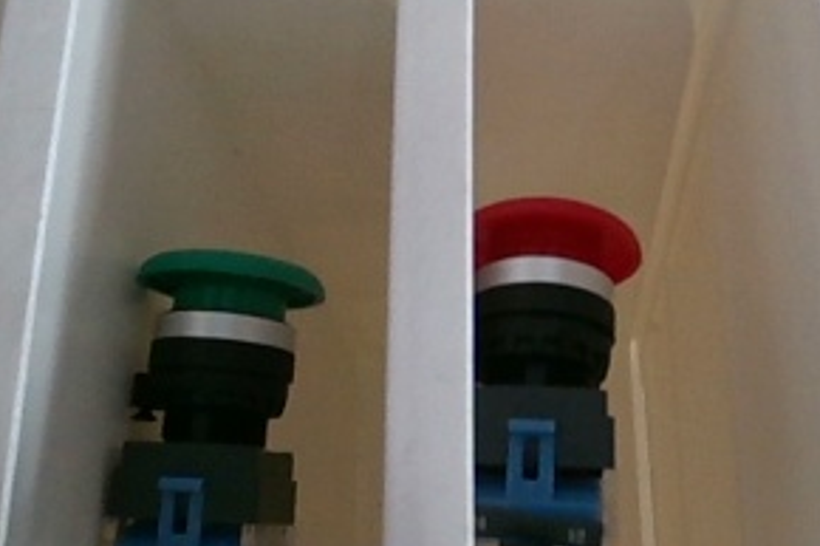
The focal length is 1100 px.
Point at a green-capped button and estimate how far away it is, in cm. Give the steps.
Location: (207, 278)
Endpoints: (140, 274), (323, 291)
Size in the image = √((323 - 140)² + (291 - 274)²) = 184 px
Real size ≈ 3.6 cm
Depth = focal length · real size / size in the image = 1100 · 3.6 / 184 = 21.5 cm
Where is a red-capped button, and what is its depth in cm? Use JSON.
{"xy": [521, 227], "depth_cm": 21.3}
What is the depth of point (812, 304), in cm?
18.2
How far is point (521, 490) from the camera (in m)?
0.191
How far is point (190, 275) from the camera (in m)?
0.217
